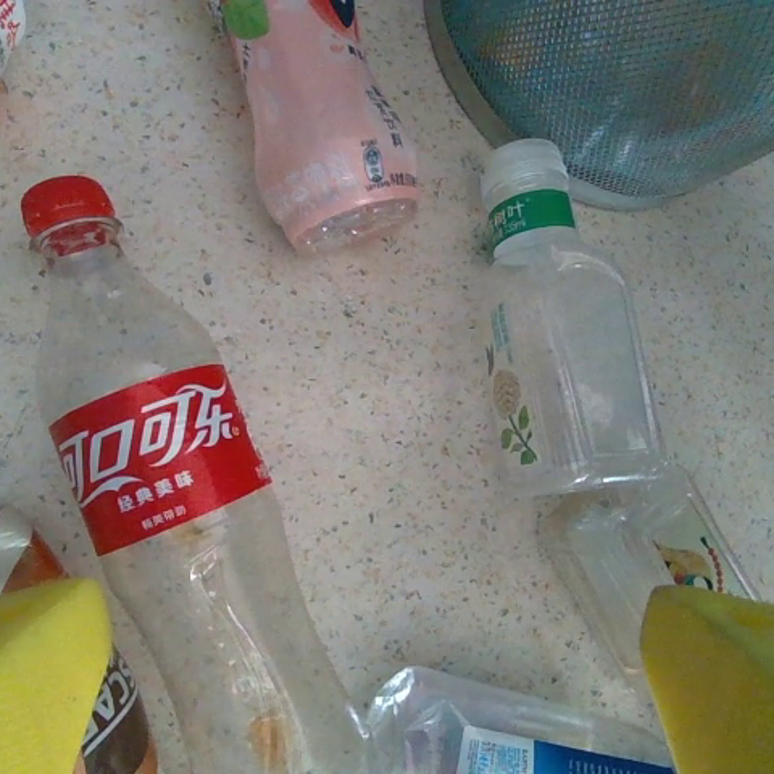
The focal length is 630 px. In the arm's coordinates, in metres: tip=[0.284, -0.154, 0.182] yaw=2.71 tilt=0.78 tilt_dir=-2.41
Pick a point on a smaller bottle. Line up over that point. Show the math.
Smaller bottle: pixel (334, 152)
Going straight down, the gripper lands at: (240, 571)
Error right in the image ~ 0.027 m
Error up in the image ~ 0.152 m
Image right, in the arm's axes = (cos(yaw), sin(yaw)) = (cos(2.71), sin(2.71)) = (-0.908, 0.418)
Image up, in the arm's axes = (-sin(yaw), cos(yaw)) = (-0.418, -0.908)
Move = error right * image right + error up * image up = 0.027 * (-0.908, 0.418) + 0.152 * (-0.418, -0.908) = (-0.088, -0.127) m
Target = tip + move = (0.284, -0.154) + (-0.088, -0.127) = (0.196, -0.281) m
Length of the move = sqrt((-0.088)**2 + (-0.127)**2) = 0.155 m
Lined up already (within 0.02 m)? 0.155 >= 0.02, so no
